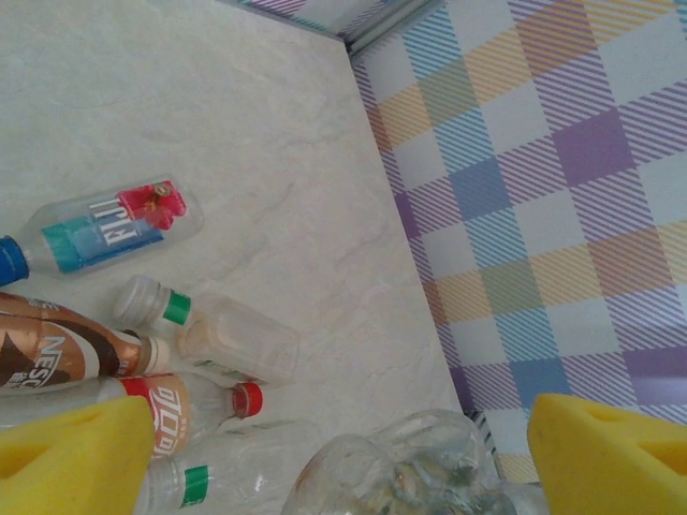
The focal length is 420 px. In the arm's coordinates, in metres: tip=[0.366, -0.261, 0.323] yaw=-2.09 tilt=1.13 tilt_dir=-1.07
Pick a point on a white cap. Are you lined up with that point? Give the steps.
White cap: at (158, 364)
Where the gripper would land if it went straight down: left of the picture
Gap right in the picture ≈ 0.081 m
Gap up in the picture ≈ 0.057 m
Picture right, in the arm's axes = (cos(yaw), sin(yaw)) = (cos(-2.09), sin(-2.09)) = (-0.496, -0.868)
Picture up, in the arm's axes = (-sin(yaw), cos(yaw)) = (0.868, -0.496)
Move = gap right · picture right + gap up · picture up = 0.081 · (-0.496, -0.868) + 0.057 · (0.868, -0.496) = (0.009, -0.099) m
Goal = tip + move = (0.366, -0.261) + (0.009, -0.099) = (0.375, -0.360) m
Length of the move = √(0.009² + (-0.099)²) = 0.099 m
Lined up (within 0.02 m)? 0.099 ≥ 0.02, so no
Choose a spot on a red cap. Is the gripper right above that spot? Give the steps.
Red cap: at (247, 394)
Where the gripper would land if it went straight down: left of the picture
Gap right in the picture ≈ 0.166 m
Gap up in the picture ≈ 0.041 m
Picture right, in the arm's axes = (cos(yaw), sin(yaw)) = (cos(-2.09), sin(-2.09)) = (-0.496, -0.868)
Picture up, in the arm's axes = (-sin(yaw), cos(yaw)) = (0.868, -0.496)
Move = gap right · picture right + gap up · picture up = 0.166 · (-0.496, -0.868) + 0.041 · (0.868, -0.496) = (-0.047, -0.164) m
Goal = tip + move = (0.366, -0.261) + (-0.047, -0.164) = (0.319, -0.425) m
Length of the move = √((-0.047)² + (-0.164)²) = 0.171 m
Lined up (within 0.02 m)? 0.171 ≥ 0.02, so no
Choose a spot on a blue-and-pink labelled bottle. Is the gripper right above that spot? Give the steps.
Blue-and-pink labelled bottle: at (89, 231)
Where the gripper would land if it went straight down: left of the picture
Gap right in the picture ≈ 0.003 m
Gap up in the picture ≈ 0.135 m
Picture right, in the arm's axes = (cos(yaw), sin(yaw)) = (cos(-2.09), sin(-2.09)) = (-0.496, -0.868)
Picture up, in the arm's axes = (-sin(yaw), cos(yaw)) = (0.868, -0.496)
Move = gap right · picture right + gap up · picture up = 0.003 · (-0.496, -0.868) + 0.135 · (0.868, -0.496) = (0.116, -0.070) m
Goal = tip + move = (0.366, -0.261) + (0.116, -0.070) = (0.482, -0.331) m
Length of the move = √(0.116² + (-0.070)²) = 0.135 m
Lined up (within 0.02 m)? 0.135 ≥ 0.02, so no
